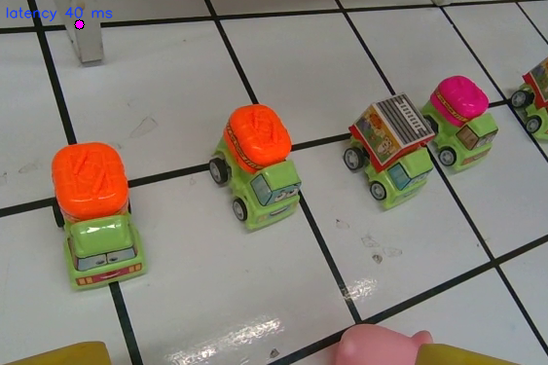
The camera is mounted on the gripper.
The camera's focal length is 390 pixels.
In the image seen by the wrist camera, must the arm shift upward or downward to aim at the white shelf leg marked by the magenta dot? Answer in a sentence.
Nudge it up.
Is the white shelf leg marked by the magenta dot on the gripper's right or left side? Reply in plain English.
Left for the white shelf leg marked by the magenta dot.
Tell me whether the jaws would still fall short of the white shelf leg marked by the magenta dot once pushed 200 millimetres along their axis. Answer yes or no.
No
